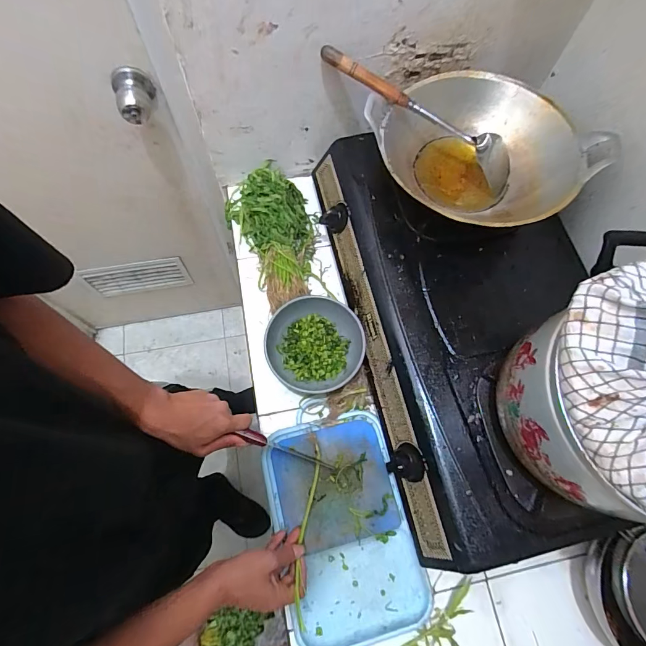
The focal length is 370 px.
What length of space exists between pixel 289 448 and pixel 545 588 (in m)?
0.429

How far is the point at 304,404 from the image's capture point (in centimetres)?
62.7

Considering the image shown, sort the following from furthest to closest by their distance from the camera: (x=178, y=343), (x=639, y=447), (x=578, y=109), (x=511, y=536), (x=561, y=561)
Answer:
(x=178, y=343), (x=578, y=109), (x=561, y=561), (x=511, y=536), (x=639, y=447)

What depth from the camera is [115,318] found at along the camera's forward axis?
136.1 cm

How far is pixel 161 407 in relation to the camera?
467mm

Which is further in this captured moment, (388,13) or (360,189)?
(360,189)

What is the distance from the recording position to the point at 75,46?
0.559m

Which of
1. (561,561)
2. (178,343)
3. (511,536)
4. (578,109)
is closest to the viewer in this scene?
(511,536)

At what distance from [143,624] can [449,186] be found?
712 millimetres

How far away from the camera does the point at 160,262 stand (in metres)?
1.126

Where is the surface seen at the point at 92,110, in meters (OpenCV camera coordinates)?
(-0.403, -0.372, 0.655)

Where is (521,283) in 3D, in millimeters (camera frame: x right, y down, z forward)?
(314, -62, 593)

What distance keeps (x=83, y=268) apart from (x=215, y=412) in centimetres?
81.7

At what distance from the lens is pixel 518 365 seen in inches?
17.12

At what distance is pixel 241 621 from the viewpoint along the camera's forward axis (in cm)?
87.5

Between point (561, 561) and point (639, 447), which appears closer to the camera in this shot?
point (639, 447)

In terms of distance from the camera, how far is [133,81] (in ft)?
1.978

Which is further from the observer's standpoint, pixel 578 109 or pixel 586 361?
pixel 578 109

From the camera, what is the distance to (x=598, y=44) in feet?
2.005

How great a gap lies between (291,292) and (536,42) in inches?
22.62

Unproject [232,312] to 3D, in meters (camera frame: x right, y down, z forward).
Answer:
(-0.358, -0.043, 1.481)

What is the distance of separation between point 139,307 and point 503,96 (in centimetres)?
125.2

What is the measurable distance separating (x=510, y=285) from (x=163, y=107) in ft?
2.177
